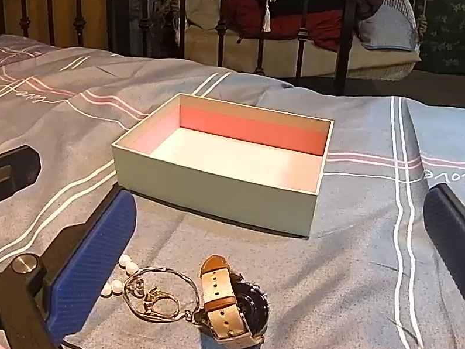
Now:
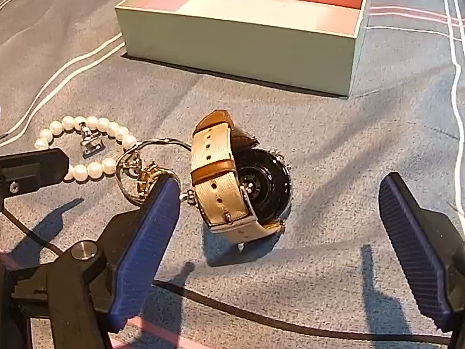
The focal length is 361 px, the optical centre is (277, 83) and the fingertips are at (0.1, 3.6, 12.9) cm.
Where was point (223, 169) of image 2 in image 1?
[229, 302]
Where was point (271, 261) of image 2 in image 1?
out of view
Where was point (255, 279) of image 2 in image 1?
out of view
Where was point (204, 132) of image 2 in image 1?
[210, 274]
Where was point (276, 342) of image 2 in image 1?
out of view
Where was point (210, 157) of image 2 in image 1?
[218, 293]
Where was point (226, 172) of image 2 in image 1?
[231, 304]
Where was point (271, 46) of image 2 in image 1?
[246, 196]
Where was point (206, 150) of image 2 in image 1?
[214, 288]
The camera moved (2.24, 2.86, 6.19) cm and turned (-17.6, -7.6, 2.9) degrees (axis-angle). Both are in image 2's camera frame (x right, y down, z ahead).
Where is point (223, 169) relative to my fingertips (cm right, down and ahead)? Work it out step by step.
In image 1: (229, 302)
Lens distortion: large, but it mostly cancels out here
Corrected for the turn = (229, 302) rotated by (17.6, 7.6, -2.9) degrees = (287, 170)
Disparity in x = 287 − 223 = 64 px
Pixels from centre = 287 − 277 = 10 px
Depth = (focal length × move right − pixels from centre × move ahead) ÷ disparity = (361 × 2.24 − 10 × 6.19) ÷ 64 = (808.64 − 61.9) ÷ 64 = 746.74 ÷ 64 = 11.7 cm
Right of the camera = (x − centre x) × depth ÷ focal length = (223 − 277) × 11.7 ÷ 361 = -1.8 cm
Down from the camera = (y − centre y) × depth ÷ focal length = (169 − 83) × 11.7 ÷ 361 = 2.8 cm
Offset = (right, down, depth) − fingertips = (-1.8, 2.8, 11.7) − (0.1, 3.6, 12.9) = (-1.9, -0.8, -1.2) cm
Would closing now pinch that exact spot? maybe
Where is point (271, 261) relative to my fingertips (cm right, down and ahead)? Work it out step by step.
In image 1: out of view, so can't triangulate
Depth ≈ 14.0 cm
Right of the camera ≈ -0.3 cm
Down from the camera ≈ 7.5 cm
Offset = (right, down, depth) − fingertips = (-0.3, 7.5, 14.0) − (0.1, 3.6, 12.9) = (-0.4, 3.9, 1.1) cm
Would closing now pinch that exact spot? no
